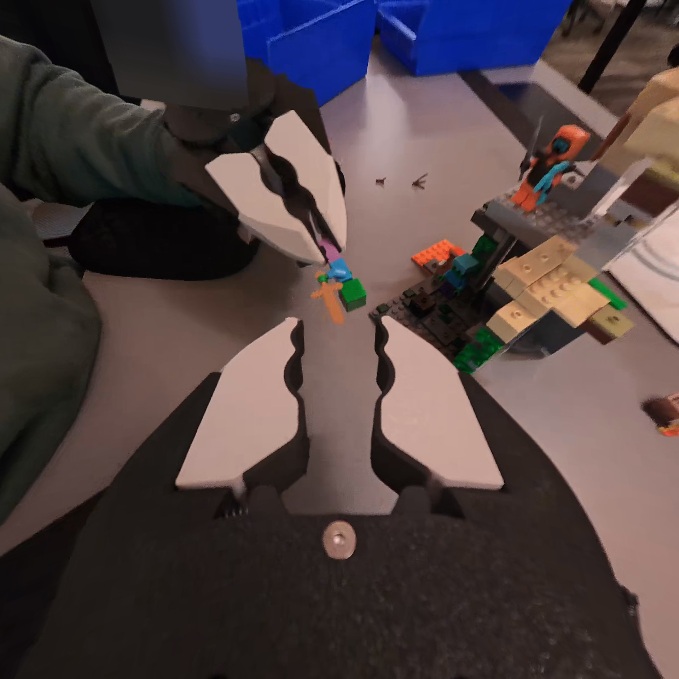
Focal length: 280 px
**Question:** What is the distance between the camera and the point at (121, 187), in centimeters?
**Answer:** 28

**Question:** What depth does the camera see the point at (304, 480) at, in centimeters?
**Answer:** 19

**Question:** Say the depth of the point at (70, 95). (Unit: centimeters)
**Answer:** 26

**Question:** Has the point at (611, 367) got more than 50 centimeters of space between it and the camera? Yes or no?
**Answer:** no

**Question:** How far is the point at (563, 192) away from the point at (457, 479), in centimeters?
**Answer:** 22

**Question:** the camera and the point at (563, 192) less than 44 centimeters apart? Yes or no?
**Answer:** yes

